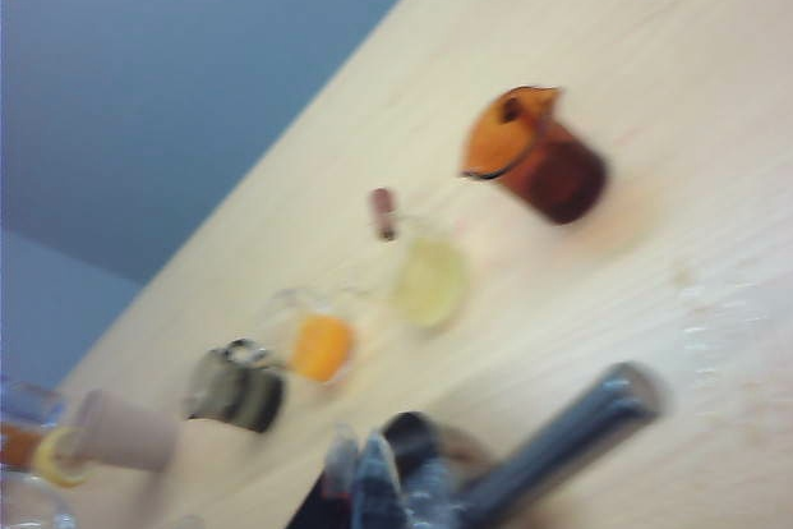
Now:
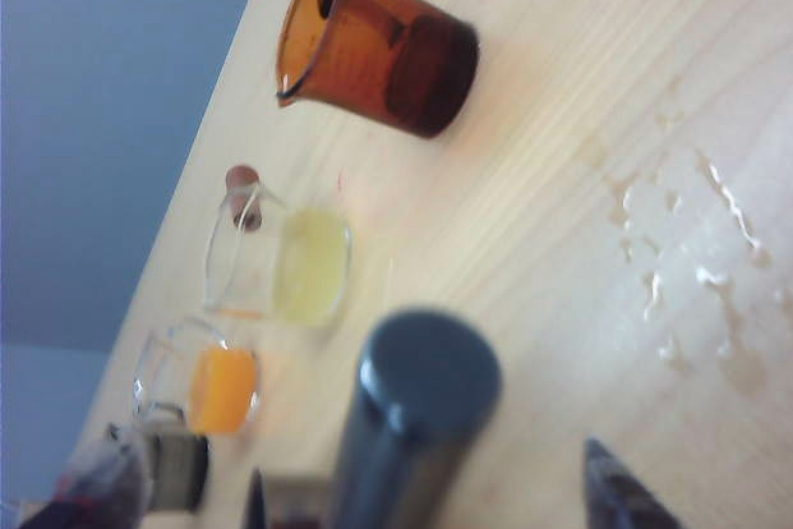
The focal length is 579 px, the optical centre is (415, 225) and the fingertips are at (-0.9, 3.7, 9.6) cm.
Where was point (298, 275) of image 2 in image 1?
[421, 285]
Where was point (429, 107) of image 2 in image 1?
[565, 207]
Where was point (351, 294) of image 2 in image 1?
[461, 311]
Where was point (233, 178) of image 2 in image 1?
[376, 198]
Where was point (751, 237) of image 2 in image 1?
[781, 363]
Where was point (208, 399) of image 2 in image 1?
[313, 352]
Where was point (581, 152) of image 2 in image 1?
[676, 280]
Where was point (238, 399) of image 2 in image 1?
[336, 359]
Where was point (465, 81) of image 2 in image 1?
[593, 196]
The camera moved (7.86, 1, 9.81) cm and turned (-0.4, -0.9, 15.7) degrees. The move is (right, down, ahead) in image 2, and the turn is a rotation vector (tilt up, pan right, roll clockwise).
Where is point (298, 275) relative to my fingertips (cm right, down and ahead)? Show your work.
Same point in image 1: (421, 285)
Lens distortion: small
Without the rotation = (421, 285) rotated by (0.4, 0.9, -15.7) degrees = (445, 276)
Disparity in x = 445 - 298 = 147 px
Pixels from centre = 445 - 415 = 30 px
Depth = (focal length * move right - pixels from centre * move ahead) / disparity = (579 * 7.86 - 30 * 9.81) / 147 = (4550.94 - 294.3) / 147 = 4256.64 / 147 = 29.0 cm
Right of the camera = (x - centre x) * depth / focal length = (298 - 415) * 29.0 / 579 = -5.9 cm
Down from the camera = (y - centre y) * depth / focal length = (275 - 225) * 29.0 / 579 = 2.5 cm
From the fingertips = (right, down, depth) - fingertips = (-5.9, 2.5, 29.0) - (-0.9, 3.7, 9.6) = (-5.0, -1.2, 19.4) cm
Between the fingers? no
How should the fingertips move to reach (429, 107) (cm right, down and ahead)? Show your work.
Same point in image 1: (565, 207)
Lens distortion: small
Without the rotation = (565, 207) rotated by (0.4, 0.9, -15.7) degrees = (564, 162)
Disparity in x = 564 - 429 = 135 px
Pixels from centre = 564 - 415 = 149 px
Depth = (focal length * move right - pixels from centre * move ahead) / disparity = (579 * 7.86 - 149 * 9.81) / 135 = (4550.94 - 1461.69) / 135 = 3089.25 / 135 = 22.9 cm
Right of the camera = (x - centre x) * depth / focal length = (429 - 415) * 22.9 / 579 = 0.6 cm
Down from the camera = (y - centre y) * depth / focal length = (107 - 225) * 22.9 / 579 = -4.7 cm
From the fingertips = (right, down, depth) - fingertips = (0.6, -4.7, 22.9) - (-0.9, 3.7, 9.6) = (1.5, -8.4, 13.3) cm
Between the fingers? no
